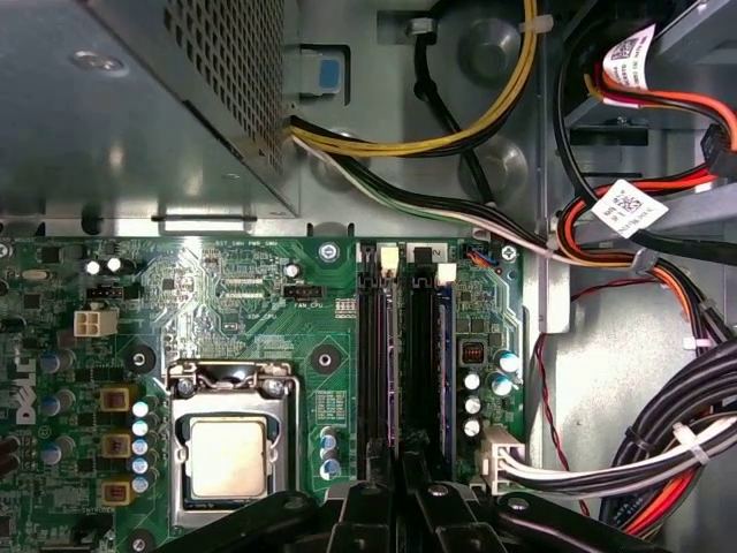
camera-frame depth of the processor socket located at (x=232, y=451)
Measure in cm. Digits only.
17.7
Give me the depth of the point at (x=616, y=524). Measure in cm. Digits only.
13.7
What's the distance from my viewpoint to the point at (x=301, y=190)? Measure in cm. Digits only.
19.3
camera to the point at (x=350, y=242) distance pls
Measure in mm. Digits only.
184
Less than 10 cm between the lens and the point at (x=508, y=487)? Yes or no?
no
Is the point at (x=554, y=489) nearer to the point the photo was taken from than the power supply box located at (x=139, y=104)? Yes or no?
no
